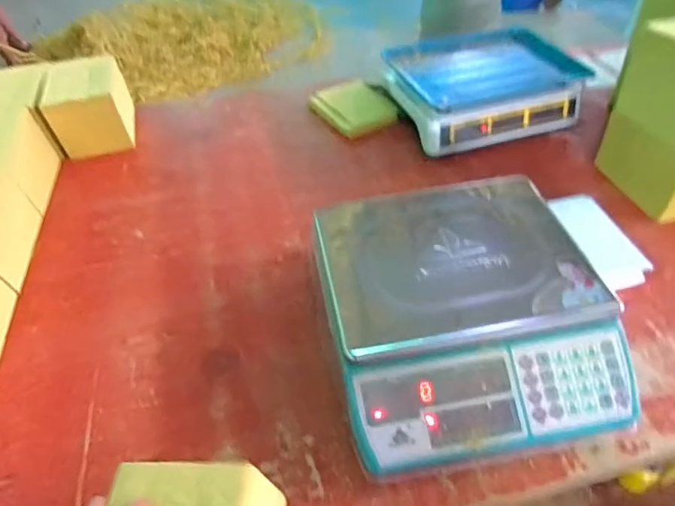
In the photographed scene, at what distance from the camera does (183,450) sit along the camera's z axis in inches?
19.08

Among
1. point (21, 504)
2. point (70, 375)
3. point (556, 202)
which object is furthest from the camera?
point (556, 202)

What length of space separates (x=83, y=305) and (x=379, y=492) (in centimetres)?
45.1

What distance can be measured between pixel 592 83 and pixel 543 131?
0.758 ft

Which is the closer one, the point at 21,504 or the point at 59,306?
the point at 21,504

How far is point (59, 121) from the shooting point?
2.630 ft

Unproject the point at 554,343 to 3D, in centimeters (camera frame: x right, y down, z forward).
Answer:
(22.5, 9.4, 47.3)

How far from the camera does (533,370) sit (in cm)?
46.8

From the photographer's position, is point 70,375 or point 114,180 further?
point 114,180

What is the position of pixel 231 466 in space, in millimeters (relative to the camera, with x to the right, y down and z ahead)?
(-83, 167, 357)

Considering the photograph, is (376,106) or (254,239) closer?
(254,239)

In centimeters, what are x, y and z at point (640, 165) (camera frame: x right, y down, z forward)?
(46.7, -13.5, 70.5)

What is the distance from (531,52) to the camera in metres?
0.886

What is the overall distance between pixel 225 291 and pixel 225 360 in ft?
0.348

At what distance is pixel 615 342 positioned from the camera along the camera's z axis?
18.76 inches

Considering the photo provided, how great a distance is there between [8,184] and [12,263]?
0.403ft

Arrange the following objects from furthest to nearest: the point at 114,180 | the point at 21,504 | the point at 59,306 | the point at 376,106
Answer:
1. the point at 376,106
2. the point at 114,180
3. the point at 59,306
4. the point at 21,504

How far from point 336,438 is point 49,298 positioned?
0.437m

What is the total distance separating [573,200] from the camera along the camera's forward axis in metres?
0.684

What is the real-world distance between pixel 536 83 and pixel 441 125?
213mm

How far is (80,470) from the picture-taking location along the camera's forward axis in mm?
478

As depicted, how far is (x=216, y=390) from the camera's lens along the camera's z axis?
0.533 m

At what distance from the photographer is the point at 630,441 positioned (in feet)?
1.566
